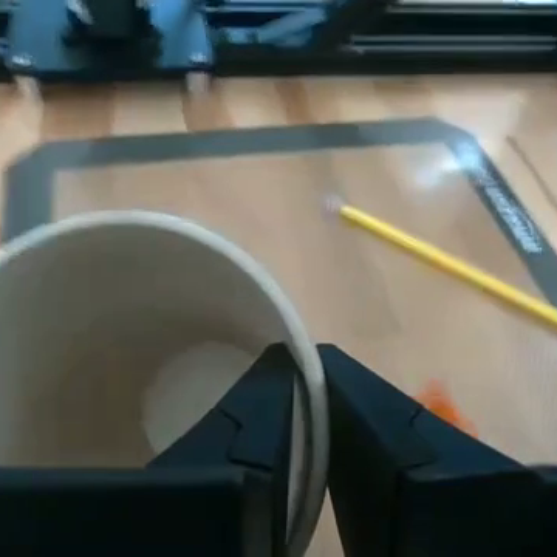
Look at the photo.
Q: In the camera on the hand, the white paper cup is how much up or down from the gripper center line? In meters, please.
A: 0.002m up
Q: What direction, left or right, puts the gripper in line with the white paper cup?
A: Left
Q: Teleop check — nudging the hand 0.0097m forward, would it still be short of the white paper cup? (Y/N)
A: Y
